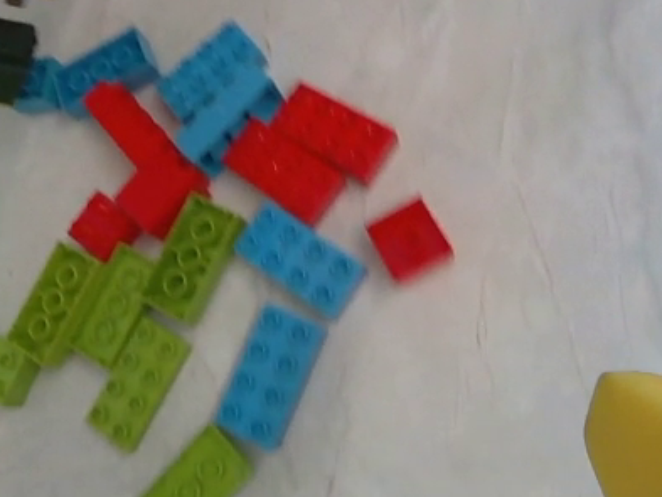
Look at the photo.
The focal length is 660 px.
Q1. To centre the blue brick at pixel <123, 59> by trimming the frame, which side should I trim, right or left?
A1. right

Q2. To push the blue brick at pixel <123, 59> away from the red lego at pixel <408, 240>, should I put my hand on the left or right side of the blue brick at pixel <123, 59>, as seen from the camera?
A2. right

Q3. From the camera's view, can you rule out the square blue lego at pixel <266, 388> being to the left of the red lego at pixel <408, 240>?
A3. no

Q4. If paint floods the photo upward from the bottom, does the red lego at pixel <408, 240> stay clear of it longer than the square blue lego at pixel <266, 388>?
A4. yes

